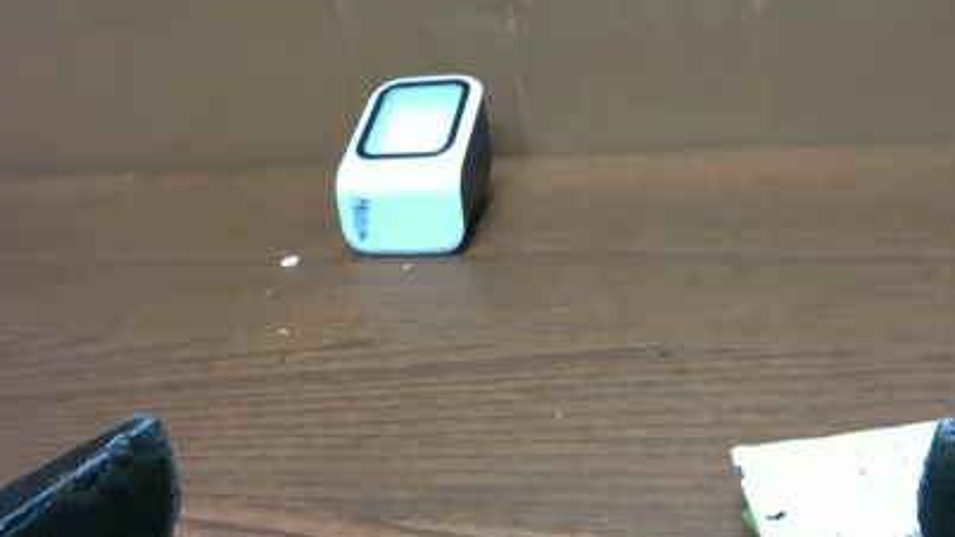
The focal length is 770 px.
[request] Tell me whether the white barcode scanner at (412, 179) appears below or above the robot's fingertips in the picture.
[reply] In the picture, the white barcode scanner at (412, 179) is above the robot's fingertips.
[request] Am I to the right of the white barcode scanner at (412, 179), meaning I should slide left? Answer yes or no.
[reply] yes
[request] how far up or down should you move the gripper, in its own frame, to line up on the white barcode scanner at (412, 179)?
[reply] Go 14.3 cm down.
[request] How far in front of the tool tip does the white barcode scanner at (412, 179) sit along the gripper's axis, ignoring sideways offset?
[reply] 39.3 cm more.
